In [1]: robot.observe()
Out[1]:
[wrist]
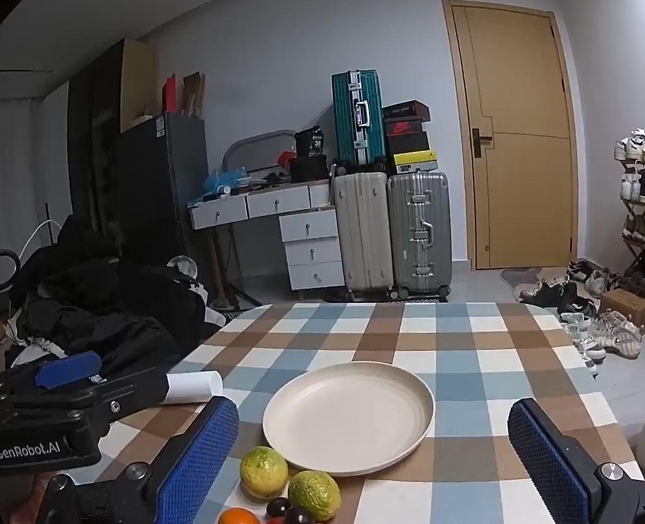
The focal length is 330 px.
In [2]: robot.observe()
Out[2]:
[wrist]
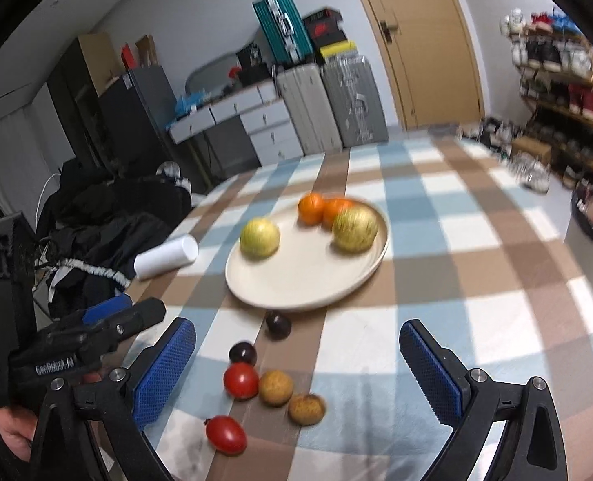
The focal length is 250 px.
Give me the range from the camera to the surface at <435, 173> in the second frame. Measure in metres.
approx. 0.39 meters
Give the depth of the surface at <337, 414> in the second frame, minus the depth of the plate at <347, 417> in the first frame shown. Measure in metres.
-0.22 meters
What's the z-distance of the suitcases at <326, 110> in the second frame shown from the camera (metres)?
approx. 1.75 meters
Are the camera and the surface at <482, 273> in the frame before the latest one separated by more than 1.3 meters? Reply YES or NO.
YES
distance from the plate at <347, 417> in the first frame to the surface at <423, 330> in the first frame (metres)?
approx. 0.27 meters
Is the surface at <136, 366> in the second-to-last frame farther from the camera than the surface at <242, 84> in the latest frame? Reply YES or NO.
NO
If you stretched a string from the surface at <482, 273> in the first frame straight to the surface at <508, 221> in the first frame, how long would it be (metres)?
approx. 0.49 meters
